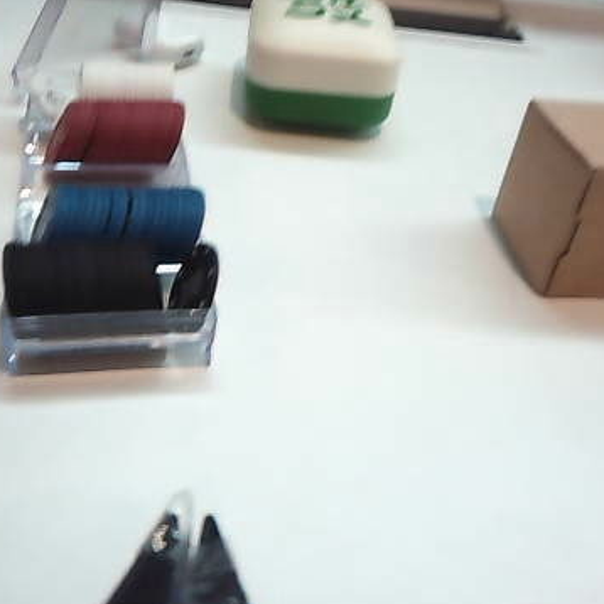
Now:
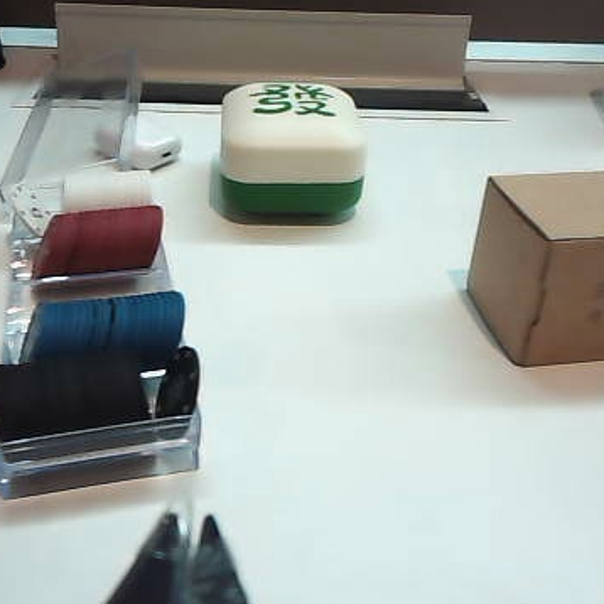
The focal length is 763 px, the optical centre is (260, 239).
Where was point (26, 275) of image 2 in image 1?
[38, 159]
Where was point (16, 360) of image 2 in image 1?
[27, 241]
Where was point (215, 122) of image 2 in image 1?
[240, 25]
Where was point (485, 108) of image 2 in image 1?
[521, 38]
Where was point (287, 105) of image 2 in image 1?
[321, 10]
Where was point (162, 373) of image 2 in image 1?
[178, 268]
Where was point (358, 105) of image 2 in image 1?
[394, 19]
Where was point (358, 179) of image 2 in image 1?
[388, 96]
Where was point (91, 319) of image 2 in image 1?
[108, 207]
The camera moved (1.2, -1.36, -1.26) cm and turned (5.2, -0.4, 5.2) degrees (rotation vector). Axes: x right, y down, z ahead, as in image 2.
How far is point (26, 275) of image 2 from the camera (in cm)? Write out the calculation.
In image 1: (38, 159)
Lens distortion: small
Corrected for the turn = (38, 159) rotated by (-5.2, 0.4, -5.2) degrees = (42, 249)
Disparity in y = 249 − 275 = -26 px
Pixels from centre = 249 − 239 = 10 px
Depth = (focal length × move down − pixels from centre × move ahead) / disparity = (763 × (-1.36) − 10 × (-1.26)) / (-26) = (-1037.68 − (-12.6)) / (-26) = -1025.08 / (-26) = 39.4 cm
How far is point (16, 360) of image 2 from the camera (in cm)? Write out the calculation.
In image 1: (27, 241)
Lens distortion: small
Corrected for the turn = (27, 241) rotated by (-5.2, 0.4, -5.2) degrees = (36, 331)
Disparity in y = 331 − 360 = -29 px
Pixels from centre = 331 − 239 = 92 px
Depth = (focal length × move down − pixels from centre × move ahead) / disparity = (763 × (-1.36) − 92 × (-1.26)) / (-29) = (-1037.68 − (-115.92)) / (-29) = -921.76 / (-29) = 31.8 cm
